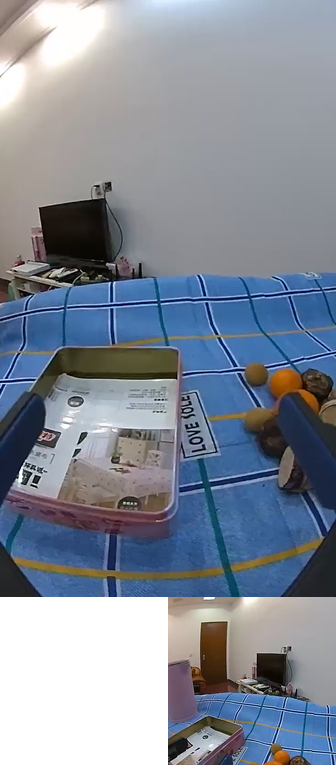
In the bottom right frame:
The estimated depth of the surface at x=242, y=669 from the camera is 139.0 inches.
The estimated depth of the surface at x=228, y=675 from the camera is 183.6 inches.
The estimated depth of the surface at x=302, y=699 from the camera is 65.2 inches.
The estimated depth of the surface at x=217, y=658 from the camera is 176.0 inches.
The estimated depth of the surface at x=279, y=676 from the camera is 77.7 inches.
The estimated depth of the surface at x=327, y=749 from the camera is 11.1 inches.
